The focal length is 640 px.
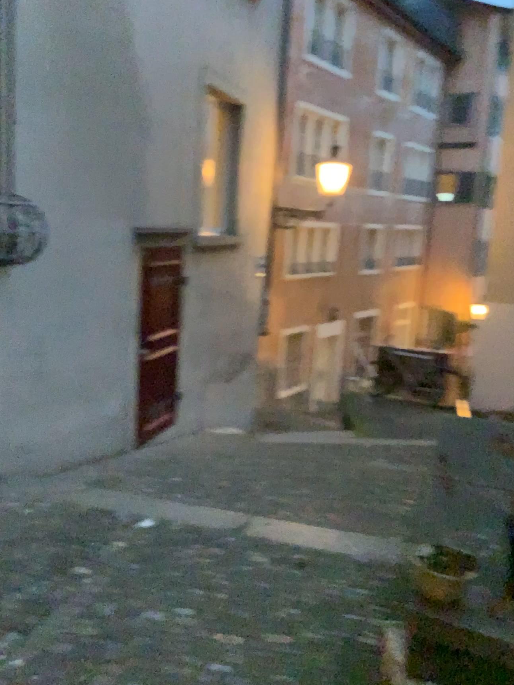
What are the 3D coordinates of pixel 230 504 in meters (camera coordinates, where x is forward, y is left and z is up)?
(4.48, 0.18, -1.12)

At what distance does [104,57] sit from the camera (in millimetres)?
4437

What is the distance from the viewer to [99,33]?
433cm

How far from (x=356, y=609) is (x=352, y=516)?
5.39 ft

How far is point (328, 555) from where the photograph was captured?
3507 millimetres

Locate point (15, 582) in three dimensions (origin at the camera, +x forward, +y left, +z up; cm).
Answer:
(280, 105, -104)

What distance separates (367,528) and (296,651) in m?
1.81

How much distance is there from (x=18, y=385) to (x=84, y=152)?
1.68 m

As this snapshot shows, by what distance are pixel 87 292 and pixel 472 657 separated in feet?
12.0

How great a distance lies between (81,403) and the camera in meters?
4.83

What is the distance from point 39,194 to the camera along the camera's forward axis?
4.15 metres

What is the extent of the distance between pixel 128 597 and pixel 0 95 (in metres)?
2.99

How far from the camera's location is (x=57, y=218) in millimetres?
4328

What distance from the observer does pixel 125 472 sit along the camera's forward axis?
4.85m

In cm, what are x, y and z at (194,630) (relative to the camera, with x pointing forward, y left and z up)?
(253, 24, -112)

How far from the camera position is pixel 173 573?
3077mm

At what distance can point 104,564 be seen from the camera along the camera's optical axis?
310cm

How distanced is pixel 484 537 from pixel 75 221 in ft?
11.4
